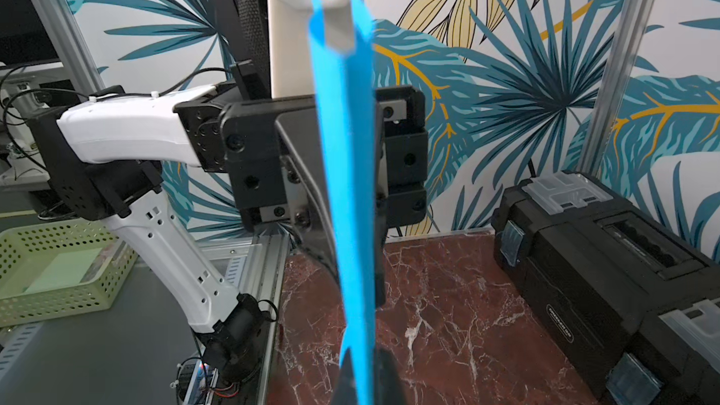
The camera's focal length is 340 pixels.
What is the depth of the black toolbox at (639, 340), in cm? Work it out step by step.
True size ≈ 24.5 cm
Edges: (598, 400), (702, 253)
Size in the image = sqrt((702 - 598)^2 + (400 - 253)^2) = 180 px
Distance from the camera = focal length * true size / size in the image = 340 * 24.5 / 180 = 46.3 cm
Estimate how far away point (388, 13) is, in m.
0.605
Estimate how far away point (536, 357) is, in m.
0.569
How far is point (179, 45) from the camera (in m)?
0.609
